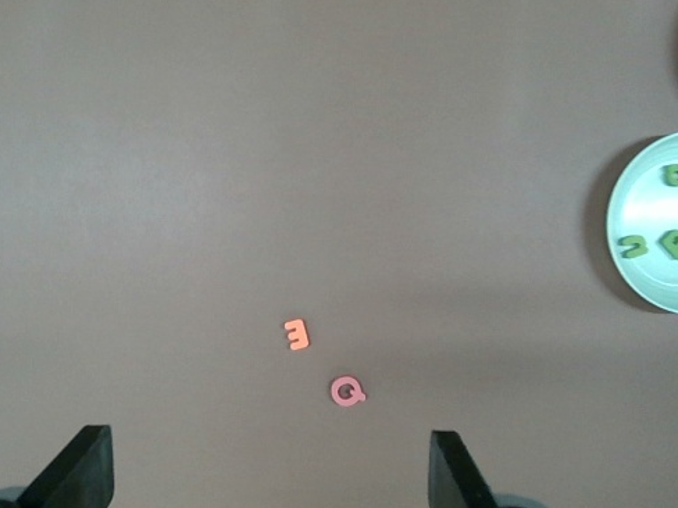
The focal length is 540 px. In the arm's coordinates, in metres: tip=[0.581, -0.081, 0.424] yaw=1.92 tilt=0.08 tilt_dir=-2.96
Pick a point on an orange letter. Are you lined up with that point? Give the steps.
Orange letter: at (296, 333)
Spot straight below the gripper: (292, 307)
Error right in the picture ~ 0.005 m
Error up in the picture ~ -0.028 m
Picture right, in the arm's axes = (cos(yaw), sin(yaw)) = (cos(1.92), sin(1.92)) = (-0.342, 0.940)
Picture up, in the arm's axes = (-sin(yaw), cos(yaw)) = (-0.940, -0.342)
Move = error right * picture right + error up * picture up = 0.005 * (-0.342, 0.940) + (-0.028) * (-0.940, -0.342) = (0.025, 0.014) m
New position = tip + move = (0.581, -0.081) + (0.025, 0.014) = (0.606, -0.067) m
Distance to move = sqrt(0.025**2 + 0.014**2) = 0.029 m
Lined up (within 0.02 m)? 0.029 >= 0.02, so no
